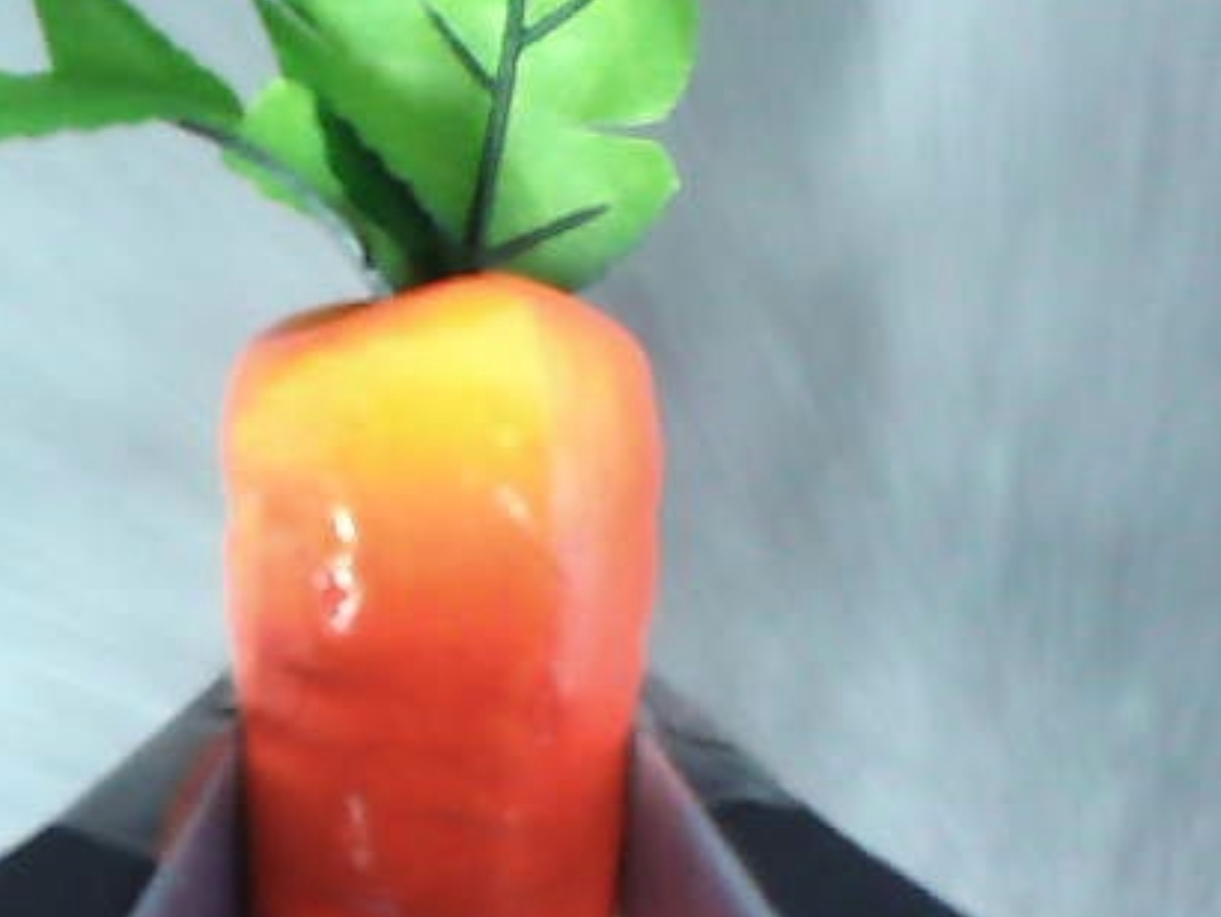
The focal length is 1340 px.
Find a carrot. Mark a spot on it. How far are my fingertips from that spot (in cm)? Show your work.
Where the fingertips would meet: pixel (436, 701), depth ≈ 13.4 cm
Carrot: pixel (436, 448), depth ≈ 10.2 cm
Ahead = object depth - fingertip depth = 10.2 - 13.4 = -3.2 cm
Right of the fingertips ≈ 0.0 cm
Down from the fingertips ≈ -2.5 cm
Straight-line distance = √(ahead² + right² + down²) = √((-3.2)² + 0.0² + (-2.5)²) = 4.1 cm
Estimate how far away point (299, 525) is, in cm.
10.6
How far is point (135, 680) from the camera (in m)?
0.194
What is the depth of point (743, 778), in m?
0.108
